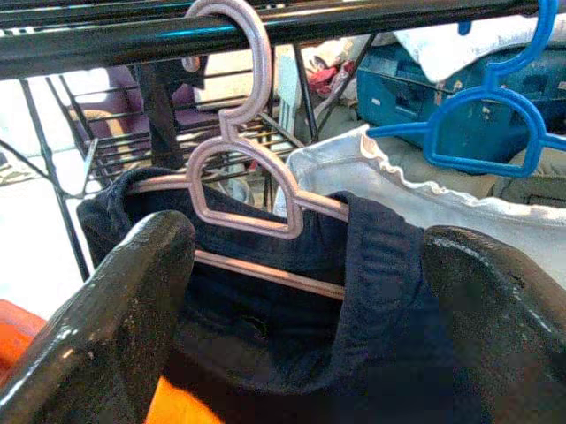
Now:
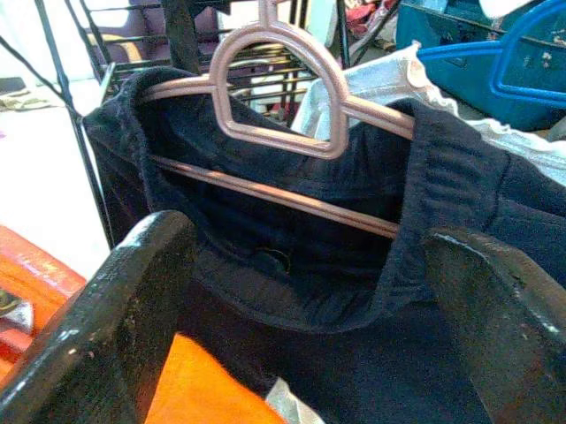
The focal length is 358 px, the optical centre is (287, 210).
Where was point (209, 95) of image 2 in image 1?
[186, 189]
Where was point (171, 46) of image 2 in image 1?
[150, 122]
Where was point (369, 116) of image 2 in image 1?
[316, 205]
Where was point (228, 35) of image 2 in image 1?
[196, 148]
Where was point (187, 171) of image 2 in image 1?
hidden
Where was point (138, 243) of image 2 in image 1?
on the gripper
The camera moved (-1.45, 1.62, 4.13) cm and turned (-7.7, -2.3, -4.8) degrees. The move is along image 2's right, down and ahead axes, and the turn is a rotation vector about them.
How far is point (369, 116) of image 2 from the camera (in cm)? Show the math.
Same point in image 1: (316, 205)
Lens distortion: small
With the camera's turn undone = (316, 205) rotated by (7.7, 2.3, 4.8) degrees = (333, 160)
Disparity in y = 160 - 116 = 44 px
Pixels from centre = 160 - 210 = -50 px
Depth = (focal length * move down - pixels from centre * move ahead) / disparity = (358 * 1.62 - (-50) * 4.13) / 44 = (579.96 - (-206.5)) / 44 = 786.46 / 44 = 17.9 cm
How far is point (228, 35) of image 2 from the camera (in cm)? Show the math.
Same point in image 1: (196, 148)
Lens distortion: small
With the camera's turn undone = (196, 148) rotated by (7.7, 2.3, 4.8) degrees = (216, 91)
Disparity in y = 91 - 35 = 56 px
Pixels from centre = 91 - 210 = -119 px
Depth = (focal length * move down - pixels from centre * move ahead) / disparity = (358 * 1.62 - (-119) * 4.13) / 56 = (579.96 - (-491.47)) / 56 = 1071.43 / 56 = 19.1 cm
